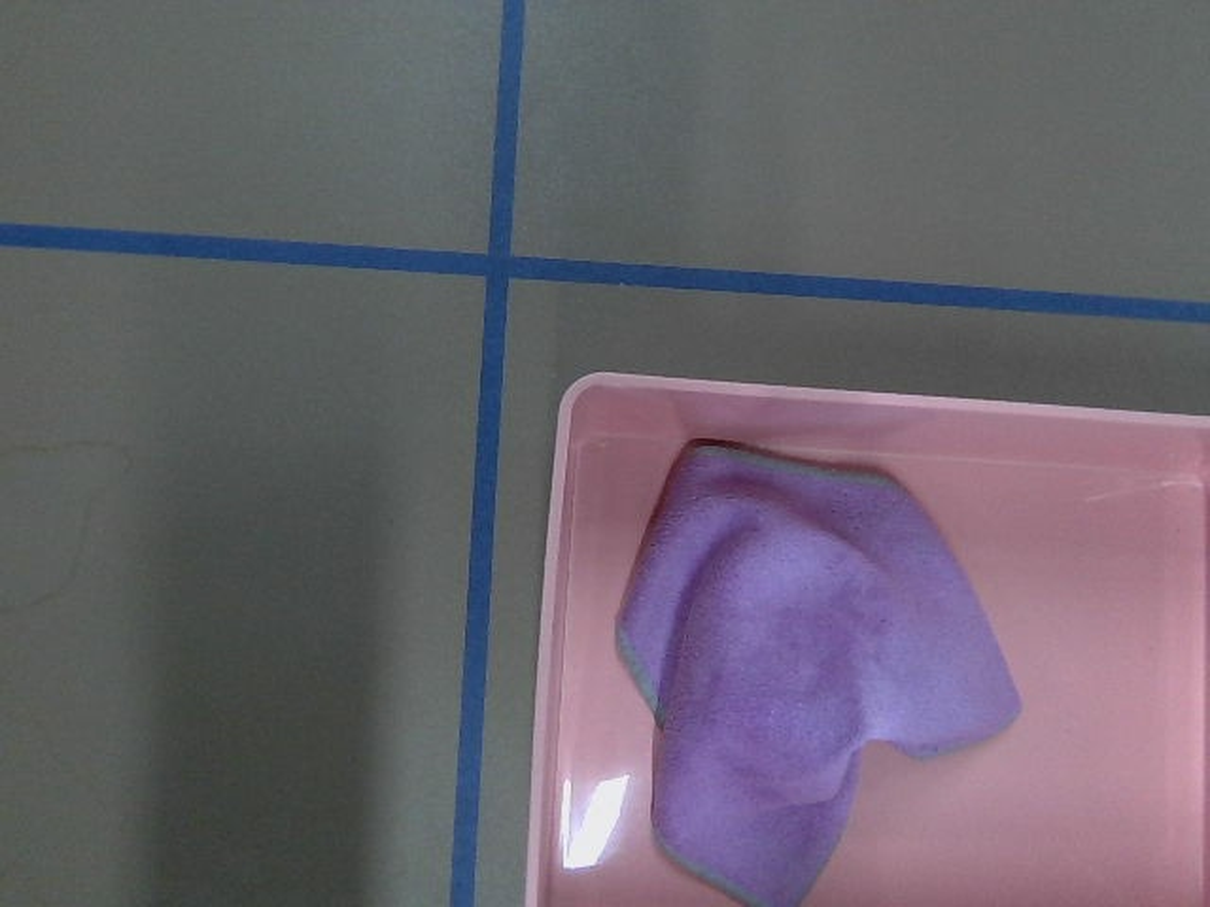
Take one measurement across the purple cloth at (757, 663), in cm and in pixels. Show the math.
True size ~ 15.3 cm
Edge pixels: (659, 748), (927, 518)
Size in the image = sqrt((927 - 659)**2 + (748 - 518)**2) = 353 px
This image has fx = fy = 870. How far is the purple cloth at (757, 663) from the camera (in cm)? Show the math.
Distance = focal length * true size / size in the image = 870 * 15.3 / 353 = 37.7 cm
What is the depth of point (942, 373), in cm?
40.8
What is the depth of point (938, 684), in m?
0.356
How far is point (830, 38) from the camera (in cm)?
41.6
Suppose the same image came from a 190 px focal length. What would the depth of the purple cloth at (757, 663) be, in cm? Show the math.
Distance = focal length * true size / size in the image = 190 * 15.3 / 353 = 8.2 cm
